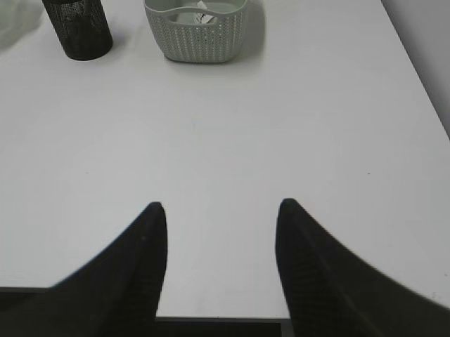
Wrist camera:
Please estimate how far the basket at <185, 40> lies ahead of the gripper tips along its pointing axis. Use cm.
41.4 centimeters.
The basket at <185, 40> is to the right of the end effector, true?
No.
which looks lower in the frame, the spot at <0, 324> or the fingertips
The spot at <0, 324>.
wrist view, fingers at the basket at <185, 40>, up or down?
Up.
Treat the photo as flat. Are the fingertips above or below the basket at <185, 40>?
Below.
